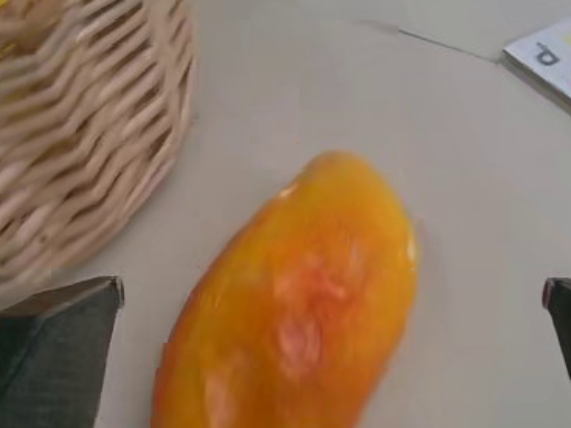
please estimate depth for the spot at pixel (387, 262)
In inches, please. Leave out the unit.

7.2

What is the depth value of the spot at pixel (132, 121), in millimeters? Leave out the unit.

196

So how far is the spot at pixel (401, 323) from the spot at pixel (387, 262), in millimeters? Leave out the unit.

19

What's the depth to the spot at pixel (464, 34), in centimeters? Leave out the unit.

31.4

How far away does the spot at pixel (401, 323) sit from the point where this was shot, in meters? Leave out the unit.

0.183

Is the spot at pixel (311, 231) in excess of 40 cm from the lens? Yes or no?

No

